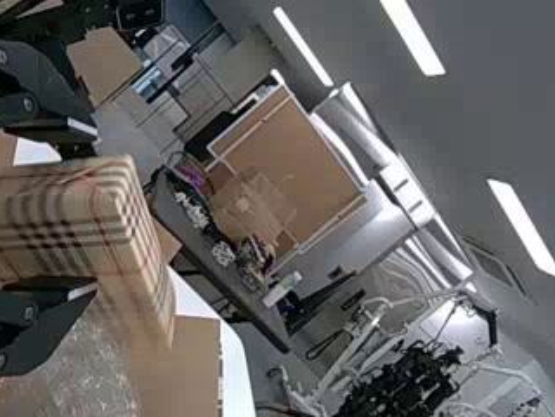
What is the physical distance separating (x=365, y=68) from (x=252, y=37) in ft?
8.942

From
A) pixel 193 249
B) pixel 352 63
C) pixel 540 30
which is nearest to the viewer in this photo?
pixel 193 249

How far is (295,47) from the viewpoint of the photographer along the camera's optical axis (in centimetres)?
563.6

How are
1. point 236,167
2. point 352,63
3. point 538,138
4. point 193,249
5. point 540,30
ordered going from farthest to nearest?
point 352,63 → point 236,167 → point 538,138 → point 540,30 → point 193,249

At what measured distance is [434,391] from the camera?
2.880 meters

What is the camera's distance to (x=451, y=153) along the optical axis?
155.44 inches

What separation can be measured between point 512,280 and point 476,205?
4.516ft

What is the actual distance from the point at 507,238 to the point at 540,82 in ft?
7.897

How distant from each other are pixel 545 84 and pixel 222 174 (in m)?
2.440

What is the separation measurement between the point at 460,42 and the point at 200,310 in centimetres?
277.7

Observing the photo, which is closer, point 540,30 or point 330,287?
point 540,30

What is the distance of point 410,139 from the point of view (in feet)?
14.782

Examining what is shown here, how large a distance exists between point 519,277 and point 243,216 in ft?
14.264

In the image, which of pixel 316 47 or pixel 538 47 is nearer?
pixel 538 47

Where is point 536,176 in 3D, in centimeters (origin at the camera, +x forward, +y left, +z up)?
(308.3, -203.8, 25.4)

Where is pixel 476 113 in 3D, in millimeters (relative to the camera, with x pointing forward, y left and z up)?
(3137, -1601, 767)

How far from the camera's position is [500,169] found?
11.233 feet

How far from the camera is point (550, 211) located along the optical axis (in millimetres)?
3273

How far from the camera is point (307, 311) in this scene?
4723 mm

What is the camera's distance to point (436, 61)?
298.6 centimetres

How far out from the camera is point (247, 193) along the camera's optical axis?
5.859 ft

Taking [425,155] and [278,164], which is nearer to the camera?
[278,164]

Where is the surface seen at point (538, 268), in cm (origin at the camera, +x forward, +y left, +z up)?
(417.8, -277.7, -63.9)
